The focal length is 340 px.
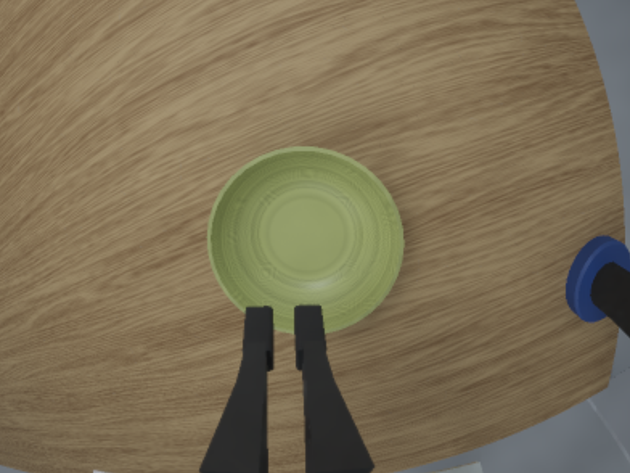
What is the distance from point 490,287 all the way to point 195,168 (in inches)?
11.09

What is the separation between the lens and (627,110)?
31.93 inches

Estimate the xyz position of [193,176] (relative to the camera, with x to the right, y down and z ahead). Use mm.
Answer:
(-100, -51, 268)

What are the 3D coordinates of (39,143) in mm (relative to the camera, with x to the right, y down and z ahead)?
(-280, -102, 260)

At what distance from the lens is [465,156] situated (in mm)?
254

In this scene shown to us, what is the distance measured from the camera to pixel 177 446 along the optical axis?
1.213ft

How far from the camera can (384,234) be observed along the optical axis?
25.2 centimetres

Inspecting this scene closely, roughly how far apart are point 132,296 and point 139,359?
0.082 meters

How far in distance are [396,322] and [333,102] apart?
19.6cm

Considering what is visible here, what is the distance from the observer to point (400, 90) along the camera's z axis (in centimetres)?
24.3

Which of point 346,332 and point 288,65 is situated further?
point 346,332

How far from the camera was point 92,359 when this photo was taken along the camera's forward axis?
0.334 m

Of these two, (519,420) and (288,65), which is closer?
(288,65)

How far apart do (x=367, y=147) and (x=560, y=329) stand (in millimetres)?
283

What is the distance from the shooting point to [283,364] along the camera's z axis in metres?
0.317

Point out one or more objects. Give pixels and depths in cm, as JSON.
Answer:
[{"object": "bowl", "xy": [306, 237], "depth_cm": 27.5}]

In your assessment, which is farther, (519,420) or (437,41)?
(519,420)

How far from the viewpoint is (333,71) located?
24.1 centimetres
